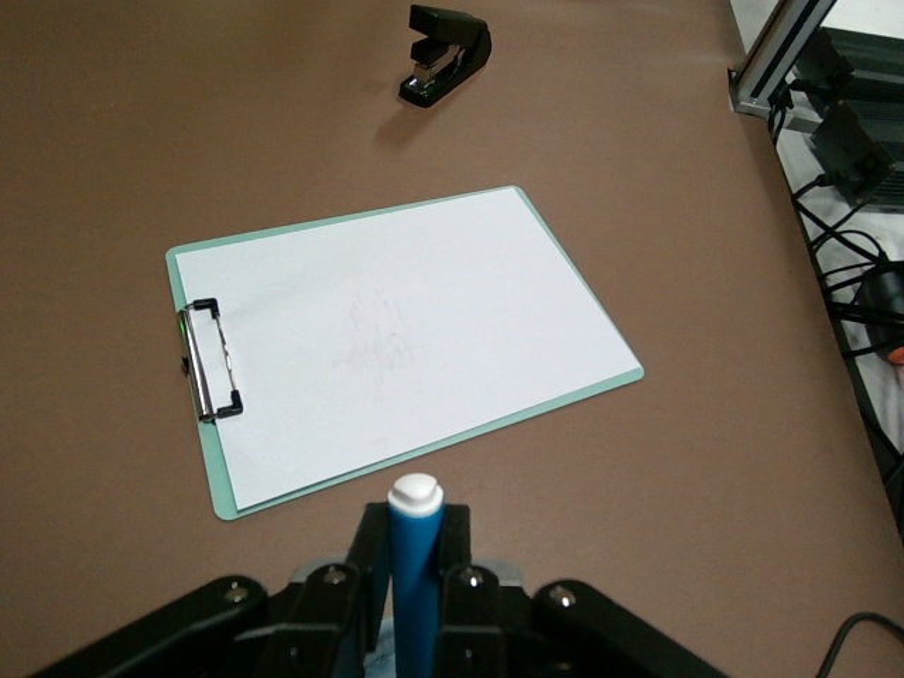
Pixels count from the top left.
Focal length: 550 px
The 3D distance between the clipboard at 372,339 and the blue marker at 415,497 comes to 0.261 meters.
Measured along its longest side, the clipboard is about 0.307 meters.
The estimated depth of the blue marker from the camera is 0.142 meters.
